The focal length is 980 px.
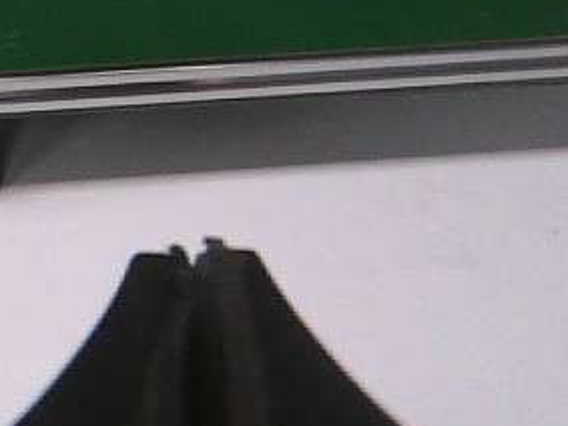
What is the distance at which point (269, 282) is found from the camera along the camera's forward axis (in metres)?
0.110

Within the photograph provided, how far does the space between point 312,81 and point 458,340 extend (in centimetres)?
10.4

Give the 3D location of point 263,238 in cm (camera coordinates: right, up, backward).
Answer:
(-0.7, -0.9, -36.6)

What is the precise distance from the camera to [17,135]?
37.1 centimetres

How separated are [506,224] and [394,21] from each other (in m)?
0.096

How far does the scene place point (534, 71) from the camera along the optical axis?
341 millimetres

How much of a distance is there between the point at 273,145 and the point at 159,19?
0.276 feet

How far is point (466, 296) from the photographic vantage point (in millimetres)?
364

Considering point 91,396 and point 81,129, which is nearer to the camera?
point 91,396

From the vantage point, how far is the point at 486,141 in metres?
0.395

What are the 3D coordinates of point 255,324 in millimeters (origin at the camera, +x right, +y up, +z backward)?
(-3, -11, -101)

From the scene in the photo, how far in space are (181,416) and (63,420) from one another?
14mm

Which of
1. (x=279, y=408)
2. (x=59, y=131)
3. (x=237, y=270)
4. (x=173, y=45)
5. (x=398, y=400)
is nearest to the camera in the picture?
(x=279, y=408)

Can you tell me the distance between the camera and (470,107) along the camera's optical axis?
0.402 m

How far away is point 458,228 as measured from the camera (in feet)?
1.235

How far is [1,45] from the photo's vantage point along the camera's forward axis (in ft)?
1.003

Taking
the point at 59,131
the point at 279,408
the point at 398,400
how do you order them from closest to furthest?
the point at 279,408 < the point at 398,400 < the point at 59,131

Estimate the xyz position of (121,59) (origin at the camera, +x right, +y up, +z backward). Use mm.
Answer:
(-52, 49, -309)

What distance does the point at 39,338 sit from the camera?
338mm

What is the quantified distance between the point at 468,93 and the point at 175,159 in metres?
0.123

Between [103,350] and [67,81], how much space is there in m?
0.226

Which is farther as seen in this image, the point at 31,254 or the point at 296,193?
the point at 296,193

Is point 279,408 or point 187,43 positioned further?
point 187,43
